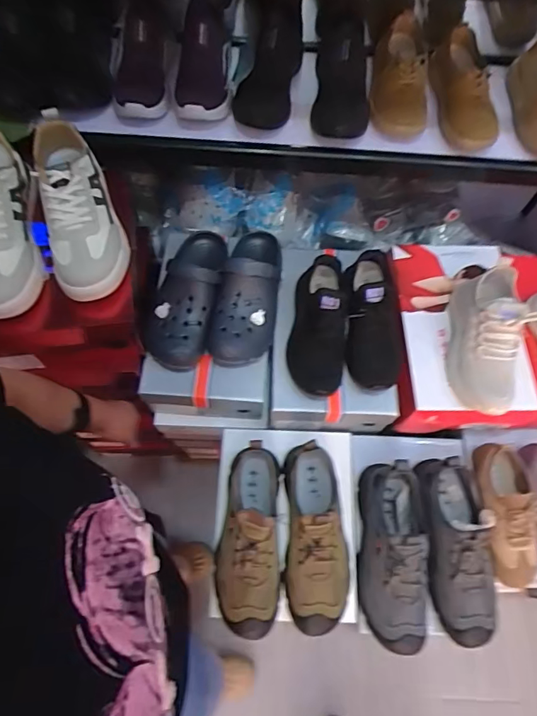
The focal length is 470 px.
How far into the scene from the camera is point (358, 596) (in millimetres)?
721

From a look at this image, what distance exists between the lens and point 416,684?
1237 mm

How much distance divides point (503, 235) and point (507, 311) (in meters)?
0.692

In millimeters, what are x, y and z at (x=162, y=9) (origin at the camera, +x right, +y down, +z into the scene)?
(-185, -609, 822)

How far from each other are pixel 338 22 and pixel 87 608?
2.852 ft

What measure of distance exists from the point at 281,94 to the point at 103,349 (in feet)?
1.741

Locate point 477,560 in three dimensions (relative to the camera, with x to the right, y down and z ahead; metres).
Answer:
(0.309, 0.300, 0.696)

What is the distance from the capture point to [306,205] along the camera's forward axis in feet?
3.276

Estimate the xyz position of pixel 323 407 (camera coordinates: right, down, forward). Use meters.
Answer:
(0.089, 0.080, 0.762)

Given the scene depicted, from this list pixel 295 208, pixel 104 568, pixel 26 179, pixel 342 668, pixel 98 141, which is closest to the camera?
pixel 104 568

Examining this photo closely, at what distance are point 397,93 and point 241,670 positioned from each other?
1240 mm

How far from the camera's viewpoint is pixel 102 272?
627 mm

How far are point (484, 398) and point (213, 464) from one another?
2.792ft

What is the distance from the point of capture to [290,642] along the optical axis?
4.561ft

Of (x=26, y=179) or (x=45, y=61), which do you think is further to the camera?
(x=45, y=61)

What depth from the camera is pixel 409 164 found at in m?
0.797

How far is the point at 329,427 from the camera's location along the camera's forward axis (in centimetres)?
82.7

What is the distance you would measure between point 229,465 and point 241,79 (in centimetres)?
65.0

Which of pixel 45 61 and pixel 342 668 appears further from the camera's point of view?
pixel 342 668

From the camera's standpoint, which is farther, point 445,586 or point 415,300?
point 415,300

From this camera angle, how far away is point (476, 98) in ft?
2.513

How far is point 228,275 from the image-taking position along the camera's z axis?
0.752 meters

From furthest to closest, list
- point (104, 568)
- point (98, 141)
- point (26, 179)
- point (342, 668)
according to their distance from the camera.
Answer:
point (342, 668) → point (98, 141) → point (26, 179) → point (104, 568)
